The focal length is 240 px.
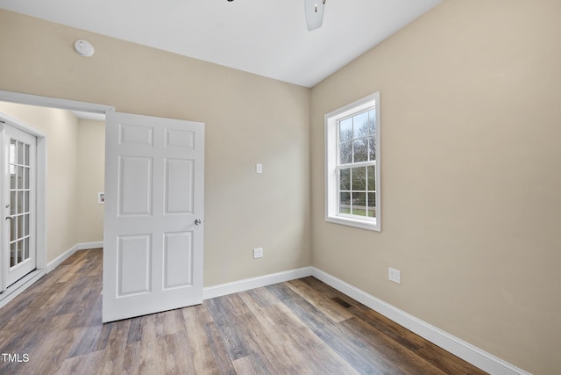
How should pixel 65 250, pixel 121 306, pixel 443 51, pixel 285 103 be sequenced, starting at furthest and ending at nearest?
pixel 65 250 > pixel 285 103 > pixel 121 306 > pixel 443 51

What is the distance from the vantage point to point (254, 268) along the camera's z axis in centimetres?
307

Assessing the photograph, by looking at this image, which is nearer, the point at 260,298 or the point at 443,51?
the point at 443,51

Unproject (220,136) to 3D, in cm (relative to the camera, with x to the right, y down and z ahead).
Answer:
(-72, -61, 287)

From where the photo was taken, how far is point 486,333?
5.46 ft

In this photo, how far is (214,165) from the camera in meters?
2.83

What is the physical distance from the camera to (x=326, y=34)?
7.58ft

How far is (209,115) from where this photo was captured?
2820mm

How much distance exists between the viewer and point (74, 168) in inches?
187

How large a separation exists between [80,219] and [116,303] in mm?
3648

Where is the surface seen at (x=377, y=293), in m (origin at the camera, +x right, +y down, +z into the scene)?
(1.00, 1.09, 2.47)

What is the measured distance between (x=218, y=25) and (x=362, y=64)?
153 cm

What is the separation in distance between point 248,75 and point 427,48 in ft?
6.41

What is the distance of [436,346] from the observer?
191cm

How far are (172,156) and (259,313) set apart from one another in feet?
6.03

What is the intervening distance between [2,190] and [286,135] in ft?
10.8

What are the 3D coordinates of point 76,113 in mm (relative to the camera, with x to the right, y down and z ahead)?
(-3952, -1428, 4660)

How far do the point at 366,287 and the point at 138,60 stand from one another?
3397 millimetres

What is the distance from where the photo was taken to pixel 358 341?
198 cm

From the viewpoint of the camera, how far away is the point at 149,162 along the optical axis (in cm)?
241

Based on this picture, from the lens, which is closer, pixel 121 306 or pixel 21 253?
pixel 121 306

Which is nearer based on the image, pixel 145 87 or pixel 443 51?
pixel 443 51

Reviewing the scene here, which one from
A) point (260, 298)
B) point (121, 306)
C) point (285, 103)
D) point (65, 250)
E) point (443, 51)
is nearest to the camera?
point (443, 51)
